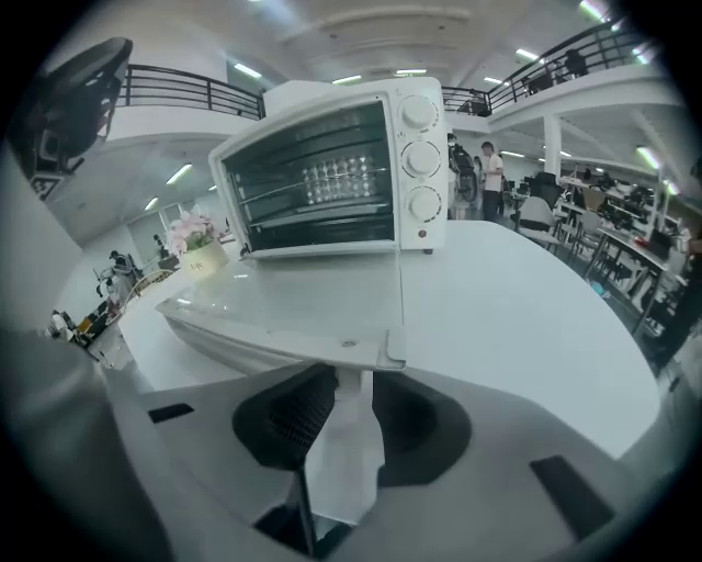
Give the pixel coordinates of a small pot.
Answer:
(197, 237)

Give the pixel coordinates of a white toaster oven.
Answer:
(328, 177)

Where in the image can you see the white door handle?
[354, 406]

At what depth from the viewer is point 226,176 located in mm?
269
